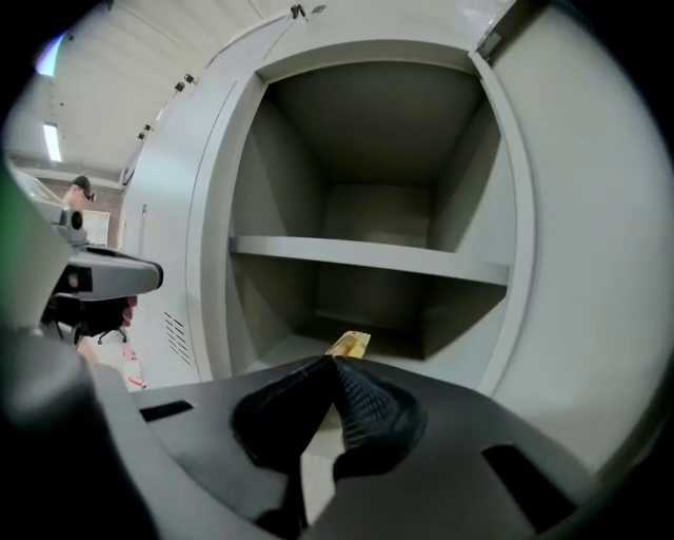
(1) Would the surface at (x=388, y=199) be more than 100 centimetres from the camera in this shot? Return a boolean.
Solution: false
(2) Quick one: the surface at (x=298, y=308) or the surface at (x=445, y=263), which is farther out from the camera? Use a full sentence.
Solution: Given the surface at (x=445, y=263) and the surface at (x=298, y=308), the farther one from the lens is the surface at (x=298, y=308).
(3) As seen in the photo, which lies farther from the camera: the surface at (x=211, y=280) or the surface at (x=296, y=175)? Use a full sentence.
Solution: Of the surface at (x=211, y=280) and the surface at (x=296, y=175), the more distant from the viewpoint is the surface at (x=296, y=175).
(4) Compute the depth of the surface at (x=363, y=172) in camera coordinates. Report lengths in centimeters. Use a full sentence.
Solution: The camera is separated from the surface at (x=363, y=172) by 39.1 centimetres.
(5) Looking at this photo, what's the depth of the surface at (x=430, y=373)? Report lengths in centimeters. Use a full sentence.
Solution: From the viewpoint of this photo, the surface at (x=430, y=373) is 25.1 centimetres away.
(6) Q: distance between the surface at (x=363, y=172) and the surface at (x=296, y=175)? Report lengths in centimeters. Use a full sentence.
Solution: From the surface at (x=363, y=172) to the surface at (x=296, y=175) it is 19.7 centimetres.
